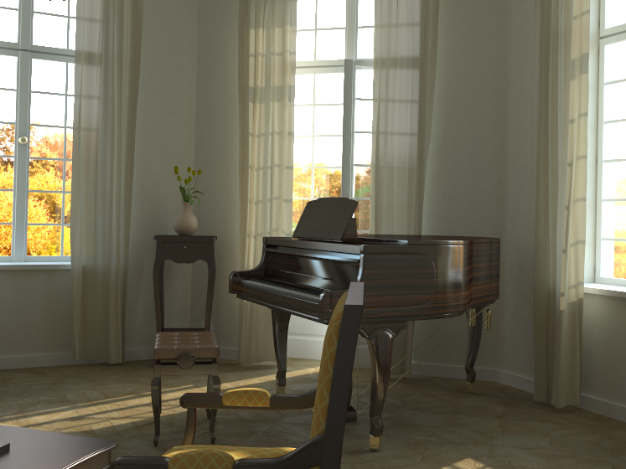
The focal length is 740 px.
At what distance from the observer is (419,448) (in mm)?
4244

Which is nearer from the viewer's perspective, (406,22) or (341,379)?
(341,379)

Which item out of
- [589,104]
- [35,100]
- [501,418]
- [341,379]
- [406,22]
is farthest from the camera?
[35,100]

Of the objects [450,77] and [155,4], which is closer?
[450,77]

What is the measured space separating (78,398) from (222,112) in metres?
2.82

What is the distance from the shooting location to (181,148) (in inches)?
271

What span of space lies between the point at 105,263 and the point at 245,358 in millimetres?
1449

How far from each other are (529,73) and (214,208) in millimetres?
3018

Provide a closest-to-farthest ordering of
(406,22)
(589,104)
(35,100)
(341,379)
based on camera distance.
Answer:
1. (341,379)
2. (589,104)
3. (406,22)
4. (35,100)

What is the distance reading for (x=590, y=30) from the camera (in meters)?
5.40

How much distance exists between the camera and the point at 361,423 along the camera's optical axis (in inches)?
187

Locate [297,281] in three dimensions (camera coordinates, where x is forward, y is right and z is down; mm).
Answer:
(4844, -101, 306)

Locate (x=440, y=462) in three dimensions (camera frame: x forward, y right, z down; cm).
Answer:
(400, 68, 122)

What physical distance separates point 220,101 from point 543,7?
299 centimetres

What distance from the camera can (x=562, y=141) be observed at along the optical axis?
16.6 feet

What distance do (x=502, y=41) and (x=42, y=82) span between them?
400cm

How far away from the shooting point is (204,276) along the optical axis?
6907 mm

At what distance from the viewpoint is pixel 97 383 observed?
19.1 feet

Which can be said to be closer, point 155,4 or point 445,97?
point 445,97

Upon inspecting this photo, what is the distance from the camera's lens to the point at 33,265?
6.33 metres

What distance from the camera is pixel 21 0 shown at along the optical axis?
6.54m

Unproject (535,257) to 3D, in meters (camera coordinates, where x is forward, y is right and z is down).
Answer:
(5.30, 1.60, 0.17)

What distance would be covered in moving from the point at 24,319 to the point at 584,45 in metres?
4.90
